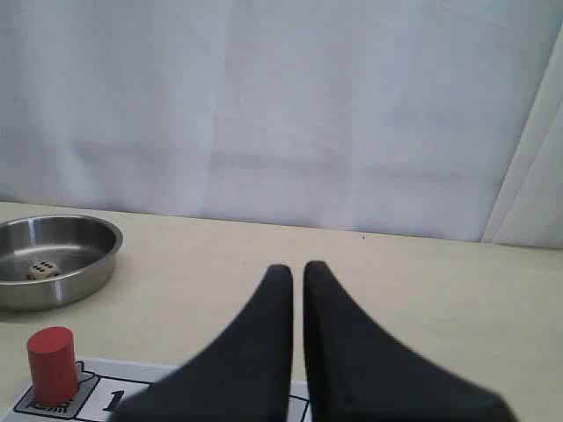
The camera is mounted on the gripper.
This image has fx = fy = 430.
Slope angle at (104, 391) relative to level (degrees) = 1
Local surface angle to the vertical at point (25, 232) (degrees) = 18
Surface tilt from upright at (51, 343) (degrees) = 88
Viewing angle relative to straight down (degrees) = 68
